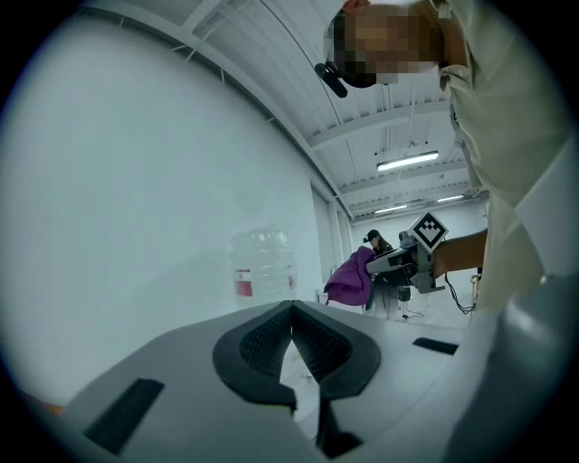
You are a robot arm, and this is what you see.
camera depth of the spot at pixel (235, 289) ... 28 in
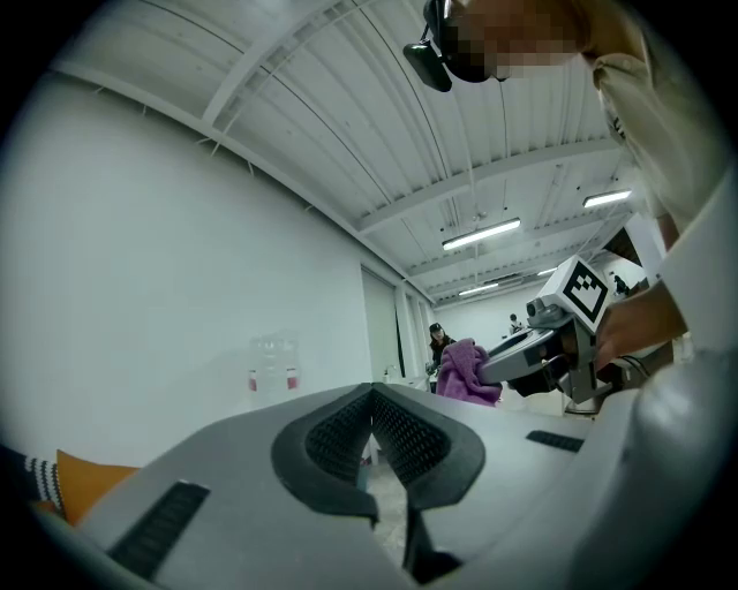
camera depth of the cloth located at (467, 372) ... 7 in
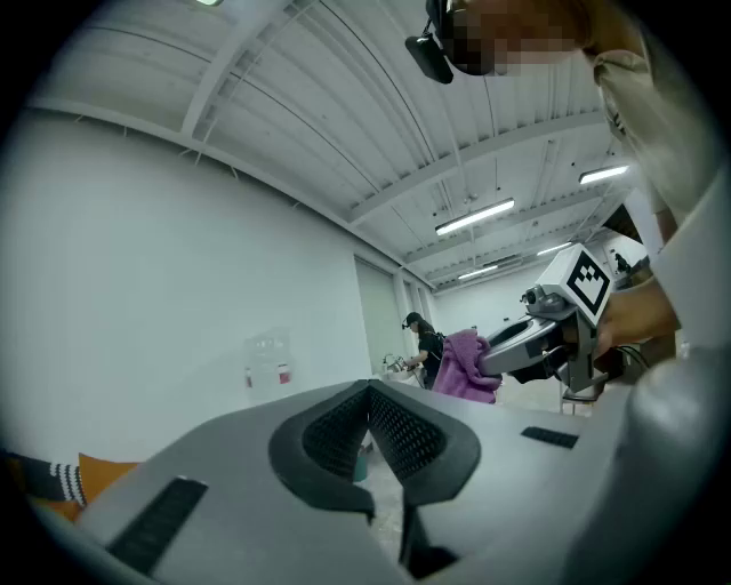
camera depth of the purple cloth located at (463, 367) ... 7 in
